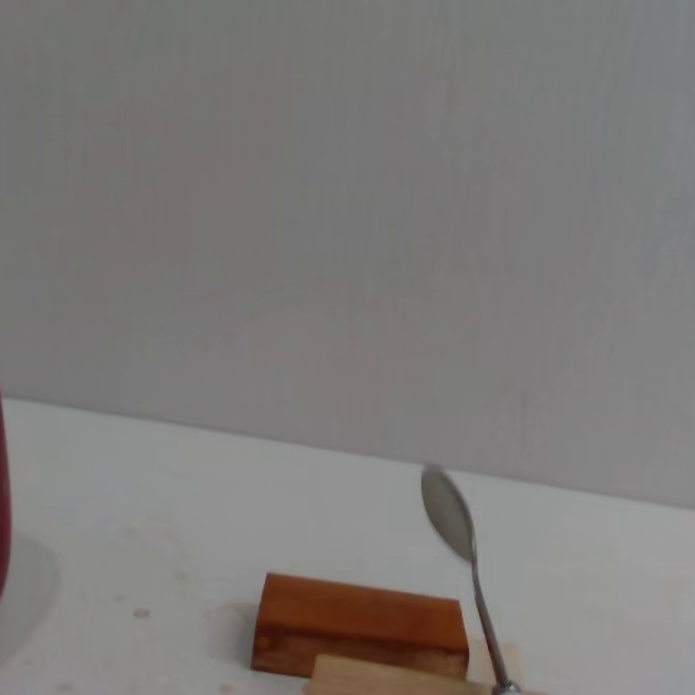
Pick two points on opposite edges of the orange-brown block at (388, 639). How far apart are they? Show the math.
Actual span ≈ 6.1 cm
Endpoints: (256, 620), (468, 651)
Span in pixels = √((468 − 256)² + (651 − 620)²) = 214 px
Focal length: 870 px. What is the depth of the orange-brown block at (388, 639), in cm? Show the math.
Depth = focal length × actual span ÷ span in pixels = 870 × 6.1 ÷ 214 = 24.8 cm
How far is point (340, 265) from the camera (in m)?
0.408
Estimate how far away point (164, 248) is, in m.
0.416
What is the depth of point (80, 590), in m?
0.284
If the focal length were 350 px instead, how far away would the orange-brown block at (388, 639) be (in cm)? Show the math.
Depth = focal length × actual span ÷ span in pixels = 350 × 6.1 ÷ 214 = 10.0 cm
